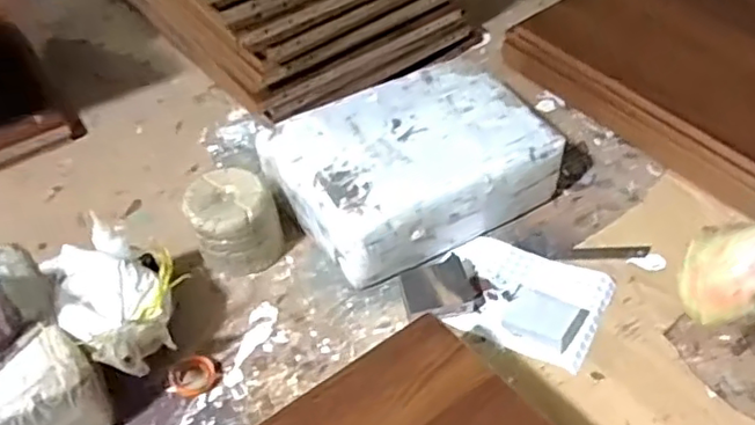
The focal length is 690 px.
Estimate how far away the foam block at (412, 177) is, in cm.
78.7
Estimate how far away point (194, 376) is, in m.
0.658
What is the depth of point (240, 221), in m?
0.694
